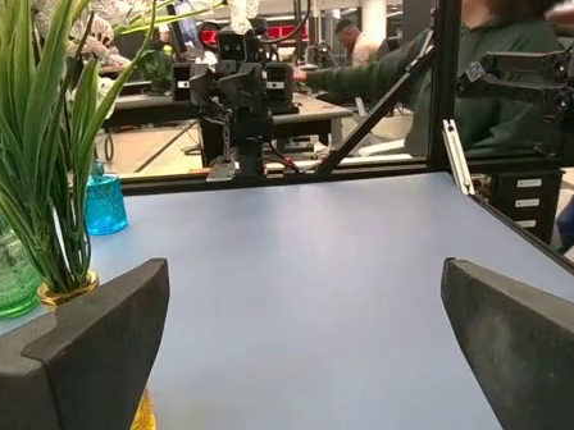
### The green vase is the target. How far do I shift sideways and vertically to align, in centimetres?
left by 28.2 and down by 16.1

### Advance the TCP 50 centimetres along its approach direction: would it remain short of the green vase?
Nope.

